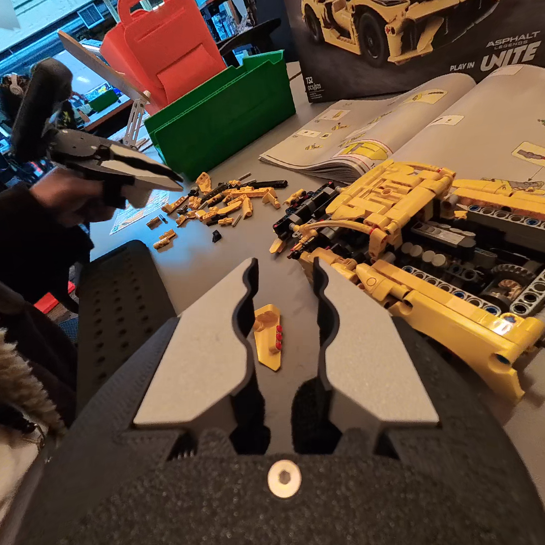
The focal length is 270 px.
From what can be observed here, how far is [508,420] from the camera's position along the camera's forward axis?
12.7 cm

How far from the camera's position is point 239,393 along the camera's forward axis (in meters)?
0.068

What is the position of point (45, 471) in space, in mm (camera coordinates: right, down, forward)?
(-45, 40, 55)

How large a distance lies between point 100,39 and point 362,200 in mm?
7273

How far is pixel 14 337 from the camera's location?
0.895ft

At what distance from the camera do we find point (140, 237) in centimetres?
49.3

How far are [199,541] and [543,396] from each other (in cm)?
17.5

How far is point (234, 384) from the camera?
70 mm

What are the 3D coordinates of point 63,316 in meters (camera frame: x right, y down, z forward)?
(-1.447, 0.319, 2.003)

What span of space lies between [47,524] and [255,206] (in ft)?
1.234

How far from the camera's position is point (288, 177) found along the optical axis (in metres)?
0.412

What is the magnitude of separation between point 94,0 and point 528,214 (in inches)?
299.95

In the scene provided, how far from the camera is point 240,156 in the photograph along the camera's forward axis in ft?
1.839

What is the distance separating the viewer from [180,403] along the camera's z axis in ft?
0.217

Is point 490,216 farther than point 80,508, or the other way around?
point 490,216

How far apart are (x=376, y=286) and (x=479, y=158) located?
18.1 cm

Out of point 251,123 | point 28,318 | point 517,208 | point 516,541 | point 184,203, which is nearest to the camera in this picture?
point 516,541

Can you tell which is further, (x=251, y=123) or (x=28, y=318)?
(x=251, y=123)

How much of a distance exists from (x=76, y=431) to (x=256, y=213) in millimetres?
341

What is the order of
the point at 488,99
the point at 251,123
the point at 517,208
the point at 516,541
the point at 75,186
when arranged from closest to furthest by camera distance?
the point at 516,541 < the point at 517,208 < the point at 488,99 < the point at 75,186 < the point at 251,123

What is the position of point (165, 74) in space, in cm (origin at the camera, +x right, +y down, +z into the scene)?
(-33.1, -62.0, 93.5)

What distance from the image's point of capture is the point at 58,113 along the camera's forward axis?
367mm

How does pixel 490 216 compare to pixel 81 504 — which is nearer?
pixel 81 504
